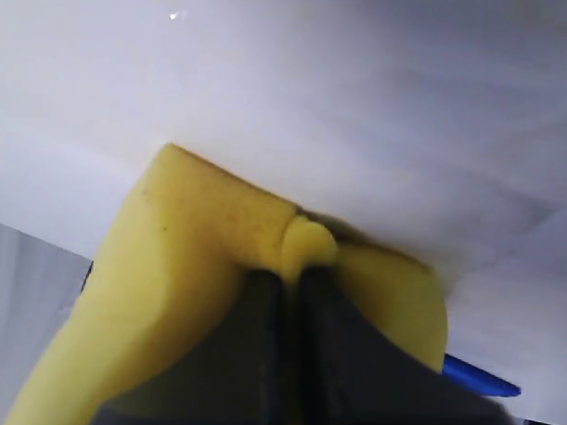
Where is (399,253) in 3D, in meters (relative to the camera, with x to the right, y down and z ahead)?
(0.031, 0.011, 0.124)

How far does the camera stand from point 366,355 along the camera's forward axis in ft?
0.239

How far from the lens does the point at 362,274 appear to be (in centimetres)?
11.8

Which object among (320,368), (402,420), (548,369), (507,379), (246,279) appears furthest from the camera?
(507,379)

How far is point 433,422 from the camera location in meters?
0.051

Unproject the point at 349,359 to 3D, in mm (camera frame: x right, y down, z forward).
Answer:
(10, 22, 71)

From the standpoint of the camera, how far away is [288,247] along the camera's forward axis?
111 millimetres

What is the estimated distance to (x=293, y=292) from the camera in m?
0.110

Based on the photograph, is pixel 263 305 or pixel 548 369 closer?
pixel 263 305

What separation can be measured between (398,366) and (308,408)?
0.031m

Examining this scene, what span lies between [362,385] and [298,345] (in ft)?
0.158

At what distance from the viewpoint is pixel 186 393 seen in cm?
5.9

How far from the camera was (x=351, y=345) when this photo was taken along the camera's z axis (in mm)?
76

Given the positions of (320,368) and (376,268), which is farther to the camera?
(376,268)

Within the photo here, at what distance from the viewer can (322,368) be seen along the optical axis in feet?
0.231

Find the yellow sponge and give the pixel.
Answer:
(181, 246)

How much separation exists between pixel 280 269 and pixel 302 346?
0.018 m
